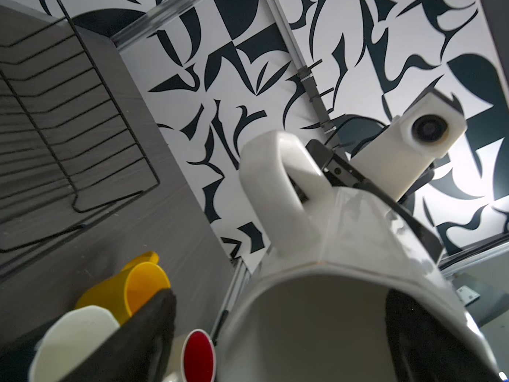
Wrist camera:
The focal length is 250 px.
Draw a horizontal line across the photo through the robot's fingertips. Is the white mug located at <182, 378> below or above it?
In the photo, the white mug located at <182, 378> is below the robot's fingertips.
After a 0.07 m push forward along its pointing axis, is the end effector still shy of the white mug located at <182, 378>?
yes
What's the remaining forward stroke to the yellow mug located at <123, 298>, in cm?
Something like 14.4 cm.
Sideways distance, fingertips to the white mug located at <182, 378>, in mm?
About 136 mm to the left, I think.
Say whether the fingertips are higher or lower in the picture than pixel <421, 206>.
The fingertips are lower in the picture.
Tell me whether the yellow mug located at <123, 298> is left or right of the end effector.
The yellow mug located at <123, 298>? left.
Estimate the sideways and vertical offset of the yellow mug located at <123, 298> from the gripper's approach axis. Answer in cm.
Move the gripper 19.1 cm to the left and 19.2 cm down.
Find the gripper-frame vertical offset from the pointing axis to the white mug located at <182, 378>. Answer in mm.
In the gripper's own frame, the vertical correction needed to align with the white mug located at <182, 378> is 329 mm down.
